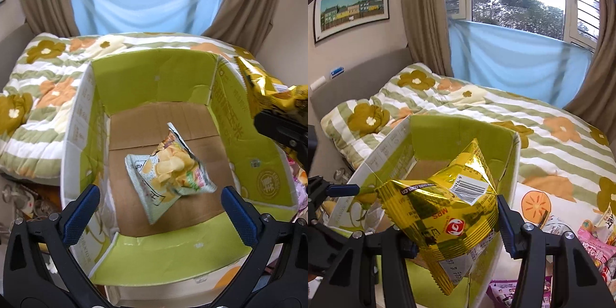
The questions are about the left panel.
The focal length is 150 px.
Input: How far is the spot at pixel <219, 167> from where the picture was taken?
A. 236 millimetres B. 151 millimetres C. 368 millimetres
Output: A
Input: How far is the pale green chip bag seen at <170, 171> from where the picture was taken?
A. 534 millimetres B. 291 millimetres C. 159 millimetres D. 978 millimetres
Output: C
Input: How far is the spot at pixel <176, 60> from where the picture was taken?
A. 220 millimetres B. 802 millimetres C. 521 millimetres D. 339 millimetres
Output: A
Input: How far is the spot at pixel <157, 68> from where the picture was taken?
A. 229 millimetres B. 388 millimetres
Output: A
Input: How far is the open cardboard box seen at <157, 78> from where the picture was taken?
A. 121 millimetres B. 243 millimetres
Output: B
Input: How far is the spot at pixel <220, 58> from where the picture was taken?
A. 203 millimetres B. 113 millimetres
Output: A
